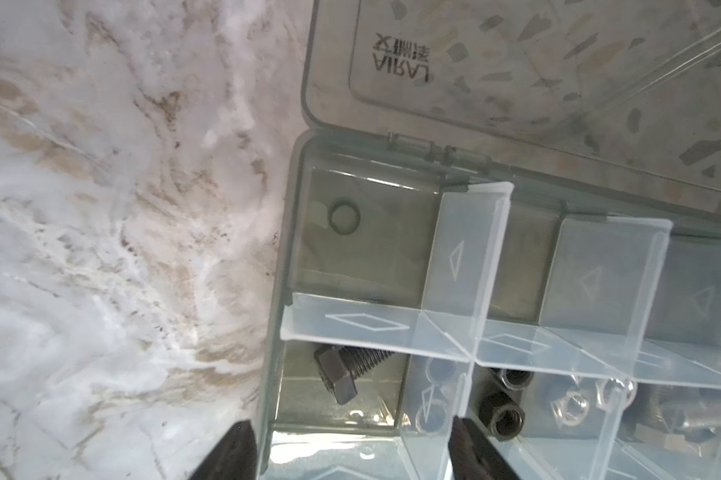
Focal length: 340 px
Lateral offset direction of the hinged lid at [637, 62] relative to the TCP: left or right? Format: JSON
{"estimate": "right"}
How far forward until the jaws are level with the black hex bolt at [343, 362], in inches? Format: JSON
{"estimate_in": 2.5}
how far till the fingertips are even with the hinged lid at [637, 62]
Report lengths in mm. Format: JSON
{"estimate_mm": 149}
